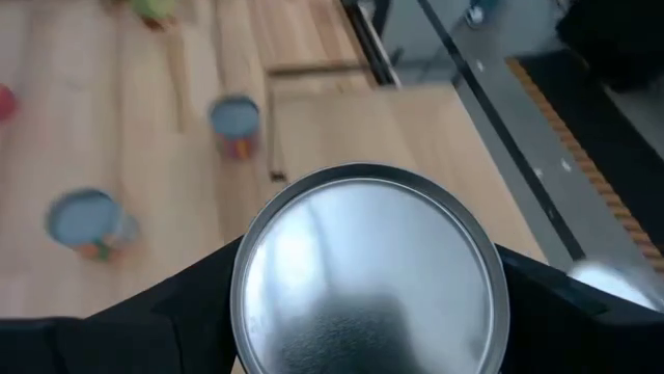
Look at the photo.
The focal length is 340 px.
1. Does the orange-patterned can seen at 90,224 fit in 7in of space side to side? Yes or no?
yes
2. Between the orange-patterned can seen at 90,224 and the silver lid seen at 369,290, what's closest to the camera?
the silver lid
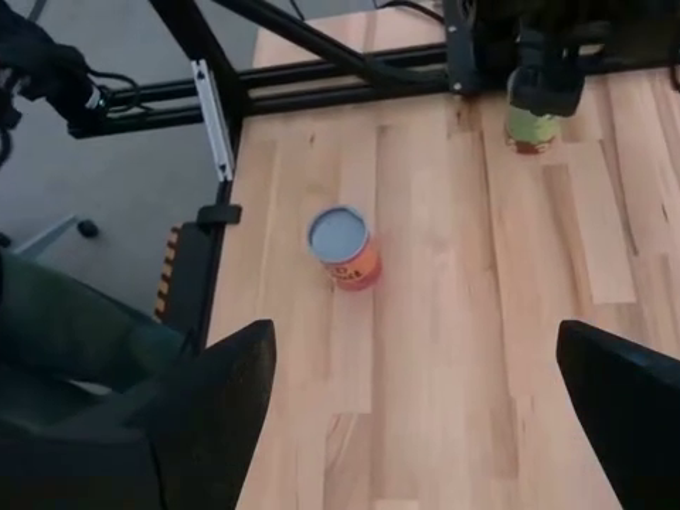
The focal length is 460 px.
3. Does the orange can fit in 0.9in of space side to side? Yes or no?
no
